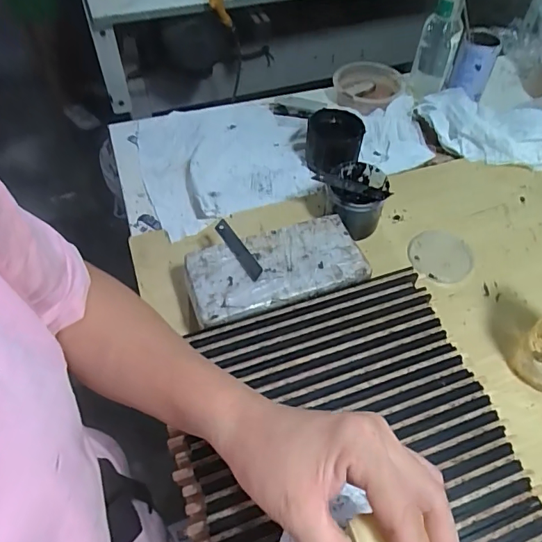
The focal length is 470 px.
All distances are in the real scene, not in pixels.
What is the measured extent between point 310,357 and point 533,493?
0.230m

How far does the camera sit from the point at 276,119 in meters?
0.810

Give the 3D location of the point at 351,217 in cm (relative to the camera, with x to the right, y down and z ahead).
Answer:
(10.4, -6.9, 60.9)

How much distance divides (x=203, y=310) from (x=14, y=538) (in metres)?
0.302

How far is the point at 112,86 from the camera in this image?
115.4 centimetres

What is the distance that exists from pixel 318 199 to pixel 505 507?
44.7 centimetres

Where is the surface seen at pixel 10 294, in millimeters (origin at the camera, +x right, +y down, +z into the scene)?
(-143, 13, 258)

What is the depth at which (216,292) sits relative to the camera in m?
0.518

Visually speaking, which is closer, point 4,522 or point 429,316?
point 4,522

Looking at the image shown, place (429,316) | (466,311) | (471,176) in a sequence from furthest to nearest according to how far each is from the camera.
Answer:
(471,176)
(466,311)
(429,316)

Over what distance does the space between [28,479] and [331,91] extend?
802 mm

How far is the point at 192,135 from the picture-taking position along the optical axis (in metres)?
0.794

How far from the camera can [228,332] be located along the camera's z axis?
1.640 feet

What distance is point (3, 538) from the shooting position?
21.1cm

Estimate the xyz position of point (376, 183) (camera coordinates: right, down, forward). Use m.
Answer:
(0.143, -0.118, 0.633)

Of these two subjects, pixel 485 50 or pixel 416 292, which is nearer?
pixel 416 292

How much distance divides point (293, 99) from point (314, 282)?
443mm

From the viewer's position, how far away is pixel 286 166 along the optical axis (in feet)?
2.514

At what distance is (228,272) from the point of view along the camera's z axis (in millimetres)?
531

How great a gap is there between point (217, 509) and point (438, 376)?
0.250 m

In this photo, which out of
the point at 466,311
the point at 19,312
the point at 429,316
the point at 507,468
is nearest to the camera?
the point at 19,312

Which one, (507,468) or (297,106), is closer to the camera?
(507,468)

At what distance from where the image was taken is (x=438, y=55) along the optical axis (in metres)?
0.872
